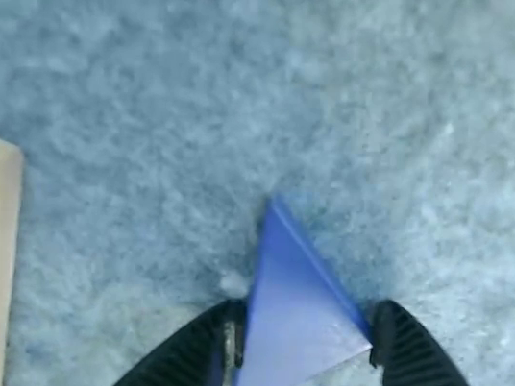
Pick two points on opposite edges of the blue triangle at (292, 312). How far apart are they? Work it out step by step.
True span ≈ 3.1 cm
Endpoints: (248, 304), (368, 327)
Apparent span = √((368 − 248)² + (327 − 304)²) = 122 px
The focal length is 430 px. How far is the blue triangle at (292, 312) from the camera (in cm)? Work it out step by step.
Depth = focal length × true span ÷ apparent span = 430 × 3.1 ÷ 122 = 10.9 cm
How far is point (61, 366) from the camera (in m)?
0.125
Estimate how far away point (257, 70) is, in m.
0.091
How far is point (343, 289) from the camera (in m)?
0.109
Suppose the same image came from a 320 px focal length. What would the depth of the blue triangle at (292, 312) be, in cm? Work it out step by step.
Depth = focal length × true span ÷ apparent span = 320 × 3.1 ÷ 122 = 8.1 cm
